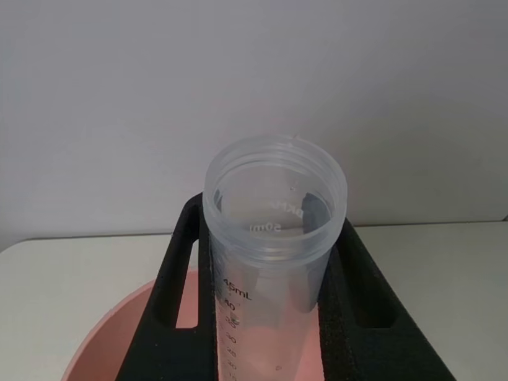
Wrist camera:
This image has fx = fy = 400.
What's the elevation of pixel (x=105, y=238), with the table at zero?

0.0 inches

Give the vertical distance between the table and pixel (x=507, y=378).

0.0 inches

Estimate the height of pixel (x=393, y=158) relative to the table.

2.8 inches

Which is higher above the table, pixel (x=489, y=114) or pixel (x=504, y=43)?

pixel (x=504, y=43)

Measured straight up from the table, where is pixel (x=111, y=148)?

3.5 inches

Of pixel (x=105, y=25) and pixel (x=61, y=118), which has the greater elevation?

pixel (x=105, y=25)

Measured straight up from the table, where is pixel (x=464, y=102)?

4.4 inches

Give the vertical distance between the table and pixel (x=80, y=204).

1.4 inches

